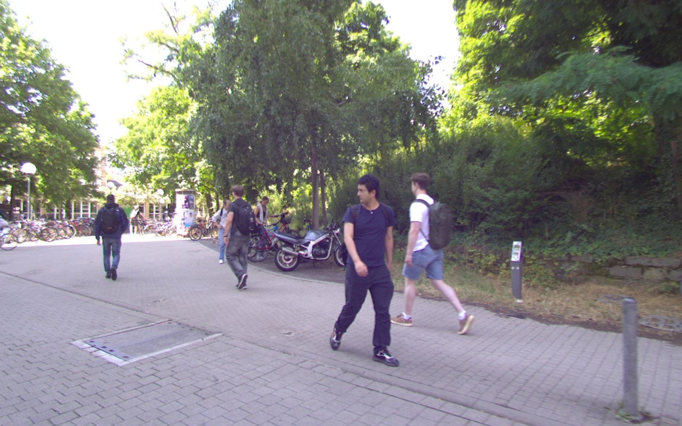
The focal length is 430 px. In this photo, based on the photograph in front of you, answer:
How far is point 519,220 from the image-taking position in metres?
8.80

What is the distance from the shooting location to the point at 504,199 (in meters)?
8.61

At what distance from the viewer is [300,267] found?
975 centimetres

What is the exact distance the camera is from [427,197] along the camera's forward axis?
198 inches

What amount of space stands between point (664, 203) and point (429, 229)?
4.84 metres

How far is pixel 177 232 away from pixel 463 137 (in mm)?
17791

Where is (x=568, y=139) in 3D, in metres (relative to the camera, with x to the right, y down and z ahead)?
(4.14, -1.32, 8.11)

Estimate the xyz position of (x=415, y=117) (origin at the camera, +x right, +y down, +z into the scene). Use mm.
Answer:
(1652, -2095, 9784)

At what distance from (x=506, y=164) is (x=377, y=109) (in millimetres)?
3028

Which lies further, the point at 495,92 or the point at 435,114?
the point at 435,114

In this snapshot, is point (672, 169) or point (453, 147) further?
point (453, 147)

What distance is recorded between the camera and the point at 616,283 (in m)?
6.49

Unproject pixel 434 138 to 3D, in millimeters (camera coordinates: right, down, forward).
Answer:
(2350, -1845, 11030)

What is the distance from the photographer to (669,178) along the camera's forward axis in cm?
741

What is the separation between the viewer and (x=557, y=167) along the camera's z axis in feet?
28.3

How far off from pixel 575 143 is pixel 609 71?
150 inches

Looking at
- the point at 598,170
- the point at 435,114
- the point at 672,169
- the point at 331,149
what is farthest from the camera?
the point at 331,149

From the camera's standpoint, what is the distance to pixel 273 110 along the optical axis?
379 inches

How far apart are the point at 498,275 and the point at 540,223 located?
1.44 metres

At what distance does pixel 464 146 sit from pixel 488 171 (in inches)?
38.3

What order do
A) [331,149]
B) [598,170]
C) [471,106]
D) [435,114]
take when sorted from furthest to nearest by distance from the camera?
[471,106] > [331,149] > [435,114] > [598,170]

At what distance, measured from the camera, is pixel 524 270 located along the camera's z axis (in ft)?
25.3

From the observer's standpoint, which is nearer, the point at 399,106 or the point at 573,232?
the point at 573,232
